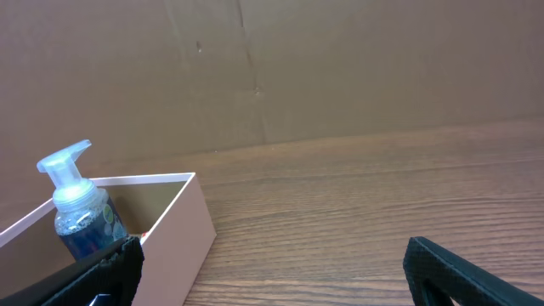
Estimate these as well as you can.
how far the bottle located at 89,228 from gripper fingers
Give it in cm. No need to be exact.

29

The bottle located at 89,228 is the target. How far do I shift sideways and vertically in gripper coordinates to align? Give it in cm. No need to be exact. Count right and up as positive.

-20, -13

